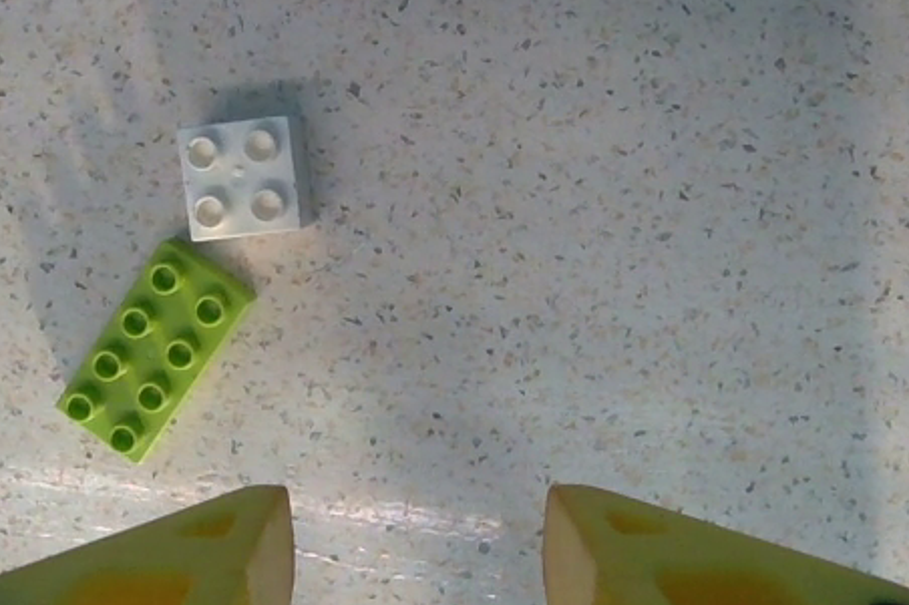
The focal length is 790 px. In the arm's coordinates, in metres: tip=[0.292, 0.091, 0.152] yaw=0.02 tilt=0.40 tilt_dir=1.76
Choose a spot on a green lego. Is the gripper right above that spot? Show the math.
Green lego: pixel (155, 348)
Where the gripper would land: (447, 316)
Gap right in the image: about -0.086 m
Gap up in the image: about -0.008 m
Image right, in the arm's axes = (cos(yaw), sin(yaw)) = (cos(0.02), sin(0.02)) = (1.000, 0.020)
Image up, in the arm's axes = (-sin(yaw), cos(yaw)) = (-0.020, 1.000)
Move = gap right * image right + gap up * image up = -0.086 * (1.000, 0.020) + (-0.008) * (-0.020, 1.000) = (-0.086, -0.010) m
Goal = tip + move = (0.292, 0.091) + (-0.086, -0.010) = (0.206, 0.081) m
Length of the move = sqrt((-0.086)^2 + (-0.010)^2) = 0.087 m
Lined up (within 0.02 m)? 0.087 >= 0.02, so no
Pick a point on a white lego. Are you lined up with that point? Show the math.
White lego: pixel (242, 177)
Where the gripper would land: (447, 316)
Gap right in the image: about -0.055 m
Gap up in the image: about 0.042 m
Image right, in the arm's axes = (cos(yaw), sin(yaw)) = (cos(0.02), sin(0.02)) = (1.000, 0.020)
Image up, in the arm's axes = (-sin(yaw), cos(yaw)) = (-0.020, 1.000)
Move = gap right * image right + gap up * image up = -0.055 * (1.000, 0.020) + 0.042 * (-0.020, 1.000) = (-0.056, 0.041) m
Goal = tip + move = (0.292, 0.091) + (-0.056, 0.041) = (0.236, 0.132) m
Length of the move = sqrt((-0.056)^2 + 0.041^2) = 0.069 m
Lined up (within 0.02 m)? 0.069 >= 0.02, so no
